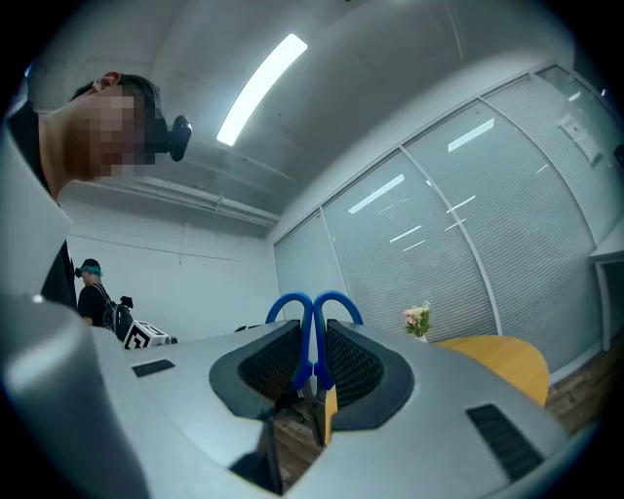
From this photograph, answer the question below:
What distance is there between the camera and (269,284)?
88.27 inches

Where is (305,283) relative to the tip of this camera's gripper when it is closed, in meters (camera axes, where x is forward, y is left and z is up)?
(1.669, 0.076, -0.374)

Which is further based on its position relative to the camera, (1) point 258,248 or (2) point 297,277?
(1) point 258,248

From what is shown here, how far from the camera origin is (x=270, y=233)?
2505 millimetres

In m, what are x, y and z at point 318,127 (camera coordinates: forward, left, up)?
(1.878, -0.090, 1.851)

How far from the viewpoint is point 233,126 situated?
3.475ft

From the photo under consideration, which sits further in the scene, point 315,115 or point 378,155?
point 315,115

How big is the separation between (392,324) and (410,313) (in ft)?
1.897

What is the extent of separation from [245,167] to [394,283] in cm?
258.0

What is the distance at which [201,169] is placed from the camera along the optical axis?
188.2cm

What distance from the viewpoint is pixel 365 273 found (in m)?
1.278

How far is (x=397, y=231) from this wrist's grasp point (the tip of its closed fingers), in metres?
1.254

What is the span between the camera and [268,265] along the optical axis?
2385 mm

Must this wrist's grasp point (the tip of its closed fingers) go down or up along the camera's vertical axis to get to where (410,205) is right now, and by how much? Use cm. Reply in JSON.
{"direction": "up", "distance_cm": 40.8}

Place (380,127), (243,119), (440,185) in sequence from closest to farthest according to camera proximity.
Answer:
(440,185) < (243,119) < (380,127)

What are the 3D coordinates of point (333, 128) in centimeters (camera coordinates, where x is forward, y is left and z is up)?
(178.7, -31.2, 175.1)

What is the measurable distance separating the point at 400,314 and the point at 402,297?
5.27 inches

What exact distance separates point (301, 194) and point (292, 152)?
77.8cm

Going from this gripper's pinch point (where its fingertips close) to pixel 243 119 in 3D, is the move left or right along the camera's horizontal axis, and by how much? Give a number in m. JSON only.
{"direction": "left", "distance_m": 0.635}

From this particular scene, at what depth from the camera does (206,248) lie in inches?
71.31

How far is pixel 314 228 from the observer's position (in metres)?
1.805

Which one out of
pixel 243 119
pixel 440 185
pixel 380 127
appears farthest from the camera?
pixel 380 127

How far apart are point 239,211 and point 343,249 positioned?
1.558m

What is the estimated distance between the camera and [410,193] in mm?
1062

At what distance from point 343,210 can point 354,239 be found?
35.9cm

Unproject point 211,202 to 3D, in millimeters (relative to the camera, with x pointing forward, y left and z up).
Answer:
(1677, 1337, 609)

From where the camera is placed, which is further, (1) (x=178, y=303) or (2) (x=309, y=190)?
(2) (x=309, y=190)
